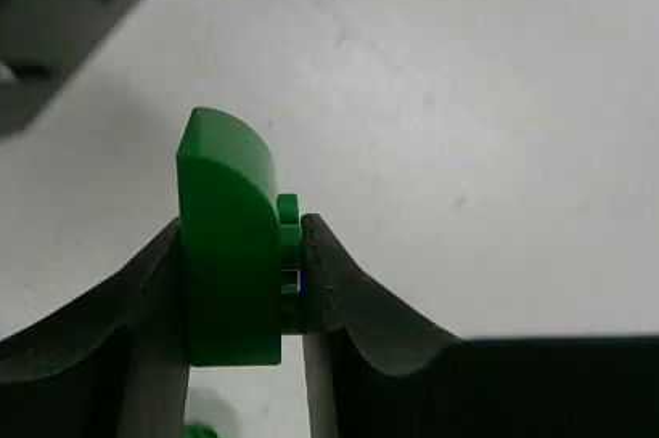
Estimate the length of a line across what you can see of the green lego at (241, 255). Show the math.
Actual size ≈ 5.4 cm
Edges: (234, 117), (248, 365)
Apparent size = sqrt((248 - 234)^2 + (365 - 117)^2) = 248 px
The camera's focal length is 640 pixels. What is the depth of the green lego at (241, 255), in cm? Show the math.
Depth = focal length * actual size / apparent size = 640 * 5.4 / 248 = 13.9 cm
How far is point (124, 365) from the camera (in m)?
0.073
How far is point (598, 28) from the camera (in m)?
0.273
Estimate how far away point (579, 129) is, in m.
0.276
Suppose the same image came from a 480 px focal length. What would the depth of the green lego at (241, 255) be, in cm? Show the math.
Depth = focal length * actual size / apparent size = 480 * 5.4 / 248 = 10.5 cm
